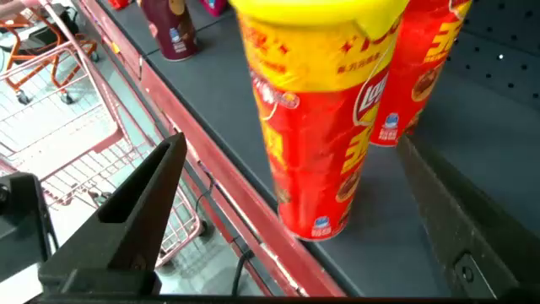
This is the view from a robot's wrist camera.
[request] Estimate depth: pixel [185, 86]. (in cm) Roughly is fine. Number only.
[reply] 42
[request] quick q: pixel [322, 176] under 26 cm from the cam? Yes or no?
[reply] yes
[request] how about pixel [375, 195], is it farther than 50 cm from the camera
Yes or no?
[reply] no
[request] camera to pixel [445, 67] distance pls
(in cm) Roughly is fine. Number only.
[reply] 36
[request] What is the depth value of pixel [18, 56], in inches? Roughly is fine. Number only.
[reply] 75
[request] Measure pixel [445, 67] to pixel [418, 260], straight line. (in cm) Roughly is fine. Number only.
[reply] 26
